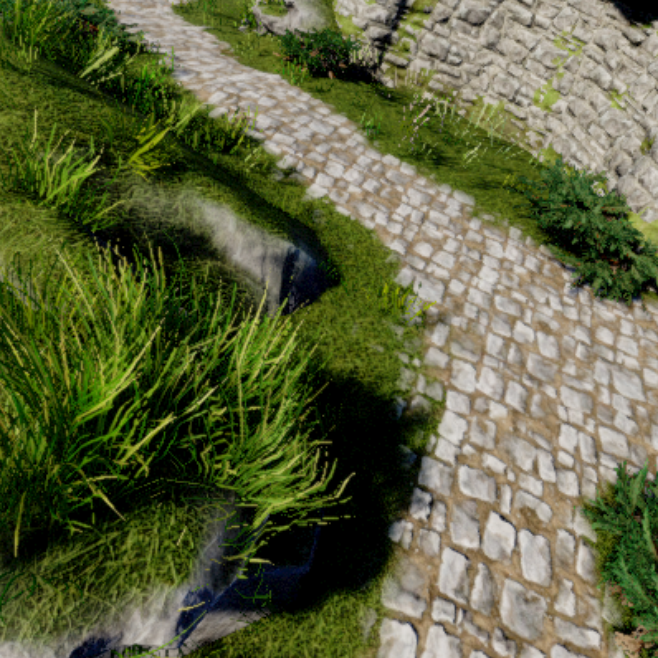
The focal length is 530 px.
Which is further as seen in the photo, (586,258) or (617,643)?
(586,258)

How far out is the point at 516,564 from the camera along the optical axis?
473 cm

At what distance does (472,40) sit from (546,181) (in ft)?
18.1

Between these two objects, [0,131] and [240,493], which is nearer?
[240,493]

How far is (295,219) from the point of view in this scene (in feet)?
22.3

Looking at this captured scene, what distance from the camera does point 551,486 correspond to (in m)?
5.33

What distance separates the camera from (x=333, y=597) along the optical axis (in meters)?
4.22

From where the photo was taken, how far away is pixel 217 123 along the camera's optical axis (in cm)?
812

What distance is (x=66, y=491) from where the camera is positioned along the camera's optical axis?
95.0 inches

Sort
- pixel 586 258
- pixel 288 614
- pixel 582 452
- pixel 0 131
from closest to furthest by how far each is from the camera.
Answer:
pixel 288 614 < pixel 0 131 < pixel 582 452 < pixel 586 258

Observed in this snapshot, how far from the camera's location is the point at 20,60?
210 inches

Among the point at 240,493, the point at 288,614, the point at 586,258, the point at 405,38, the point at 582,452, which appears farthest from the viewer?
the point at 405,38

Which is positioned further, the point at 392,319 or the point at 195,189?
the point at 392,319

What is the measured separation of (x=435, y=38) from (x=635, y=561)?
37.3 feet

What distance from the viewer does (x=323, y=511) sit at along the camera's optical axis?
456 cm

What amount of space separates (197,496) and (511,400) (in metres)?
4.10

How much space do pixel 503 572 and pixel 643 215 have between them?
6230 mm

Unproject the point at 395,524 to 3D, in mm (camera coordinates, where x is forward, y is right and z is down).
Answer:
(4682, 586, 1588)

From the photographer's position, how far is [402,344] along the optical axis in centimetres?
604

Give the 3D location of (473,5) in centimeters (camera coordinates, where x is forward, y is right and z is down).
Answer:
(1113, 338, -755)

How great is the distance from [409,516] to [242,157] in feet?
17.5

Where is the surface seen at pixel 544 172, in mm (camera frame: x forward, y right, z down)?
(8085, 3532, -2563)

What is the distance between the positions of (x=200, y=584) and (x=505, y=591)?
2959 millimetres
